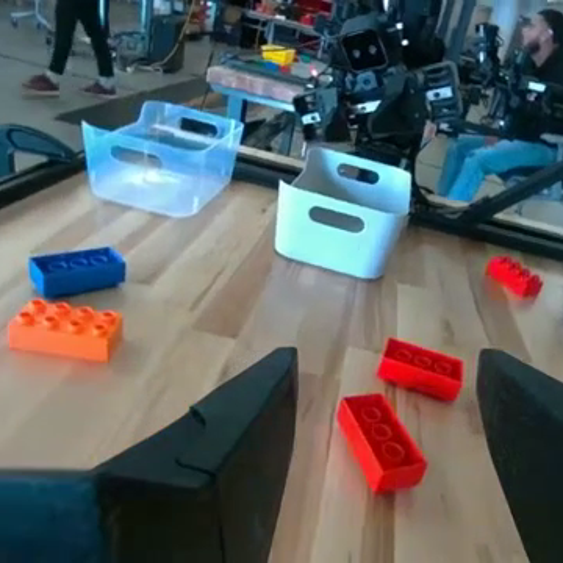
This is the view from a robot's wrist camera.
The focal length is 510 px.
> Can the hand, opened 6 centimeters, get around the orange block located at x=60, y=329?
Yes.
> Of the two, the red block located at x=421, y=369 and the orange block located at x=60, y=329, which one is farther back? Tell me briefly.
Looks like the red block.
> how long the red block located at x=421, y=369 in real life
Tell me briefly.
6.3 centimeters, roughly.
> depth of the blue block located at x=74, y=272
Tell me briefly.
Depth: 39.5 centimeters.
